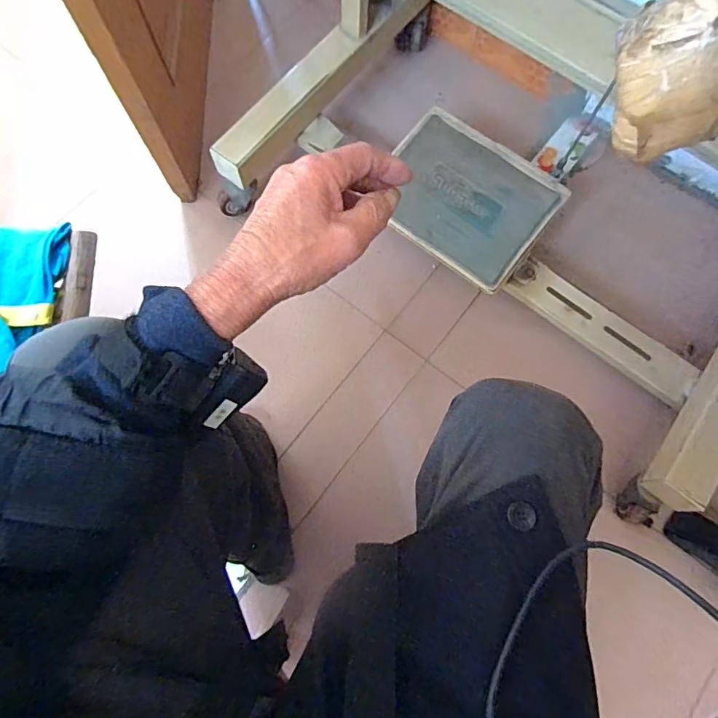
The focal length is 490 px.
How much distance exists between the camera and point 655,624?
690 mm

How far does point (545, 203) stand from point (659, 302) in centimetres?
27.9

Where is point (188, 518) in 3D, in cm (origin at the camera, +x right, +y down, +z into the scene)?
(-12.4, 11.5, 35.3)

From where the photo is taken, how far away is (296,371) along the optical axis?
2.738 ft

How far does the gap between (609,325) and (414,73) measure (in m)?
0.657

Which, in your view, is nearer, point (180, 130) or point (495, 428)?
point (495, 428)

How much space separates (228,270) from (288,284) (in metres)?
0.035

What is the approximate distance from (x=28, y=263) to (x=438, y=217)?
1.851ft

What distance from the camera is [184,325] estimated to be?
26.9 centimetres

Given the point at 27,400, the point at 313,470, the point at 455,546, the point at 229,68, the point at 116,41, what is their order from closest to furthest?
the point at 27,400 → the point at 455,546 → the point at 116,41 → the point at 313,470 → the point at 229,68

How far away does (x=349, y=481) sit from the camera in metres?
0.776

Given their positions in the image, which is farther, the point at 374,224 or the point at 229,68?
the point at 229,68

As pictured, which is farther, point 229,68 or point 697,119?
point 229,68

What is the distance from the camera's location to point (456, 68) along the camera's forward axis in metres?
1.014

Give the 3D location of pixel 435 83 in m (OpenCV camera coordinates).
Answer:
(0.160, -0.575, 1.015)

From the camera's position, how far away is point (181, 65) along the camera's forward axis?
2.787 feet

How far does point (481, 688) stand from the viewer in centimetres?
29.7

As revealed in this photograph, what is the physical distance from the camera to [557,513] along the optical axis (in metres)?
0.343

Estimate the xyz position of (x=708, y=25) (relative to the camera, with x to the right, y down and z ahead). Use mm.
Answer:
(211, -201, 293)

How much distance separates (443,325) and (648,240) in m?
0.358

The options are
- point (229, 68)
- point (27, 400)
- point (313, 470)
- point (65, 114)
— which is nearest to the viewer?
point (27, 400)

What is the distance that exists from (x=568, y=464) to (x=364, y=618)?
18.5 centimetres

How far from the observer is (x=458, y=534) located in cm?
34.9
